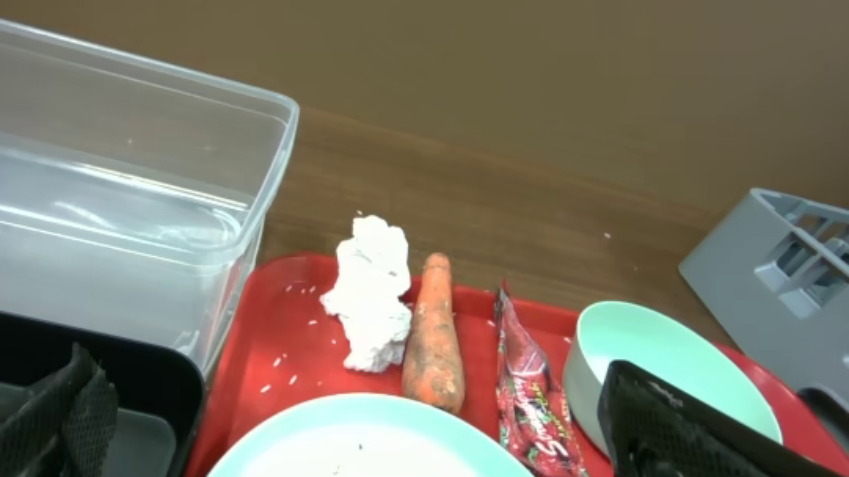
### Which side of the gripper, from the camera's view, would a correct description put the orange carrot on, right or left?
right

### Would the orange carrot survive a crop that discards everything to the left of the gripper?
yes

